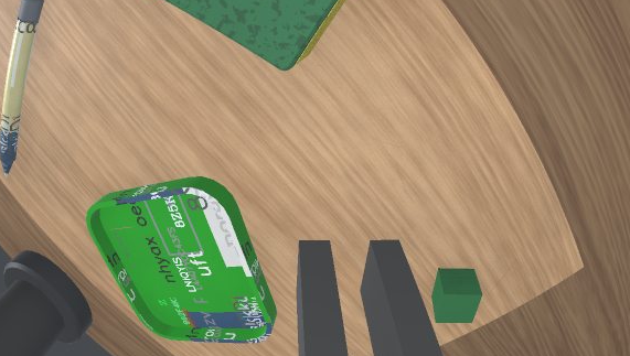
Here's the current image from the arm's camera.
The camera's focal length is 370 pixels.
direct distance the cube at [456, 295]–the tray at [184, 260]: 5.8 inches
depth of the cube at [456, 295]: 6.3 inches
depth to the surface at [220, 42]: 5.7 inches
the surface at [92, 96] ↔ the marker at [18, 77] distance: 2.1 inches
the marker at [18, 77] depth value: 6.0 inches
